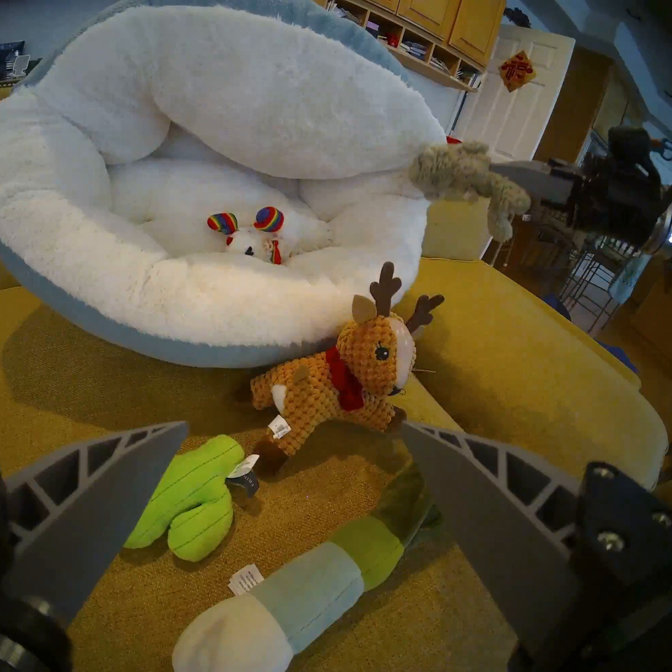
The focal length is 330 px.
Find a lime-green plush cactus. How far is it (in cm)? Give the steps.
Pixel: (190, 502)
Edges: (170, 548), (232, 438)
Apparent size = √((232 - 170)² + (548 - 438)²) = 126 px
Real size ≈ 8.7 cm
Depth = focal length × real size / apparent size = 330 × 8.7 / 126 = 22.8 cm
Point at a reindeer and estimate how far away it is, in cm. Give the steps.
Pixel: (346, 381)
Edges: (259, 462), (443, 300)
Apparent size = √((443 - 259)² + (462 - 300)²) = 245 px
Real size ≈ 21.7 cm
Depth = focal length × real size / apparent size = 330 × 21.7 / 245 = 29.2 cm
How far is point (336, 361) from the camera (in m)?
0.284
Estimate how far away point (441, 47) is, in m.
1.698
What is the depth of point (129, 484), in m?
0.081
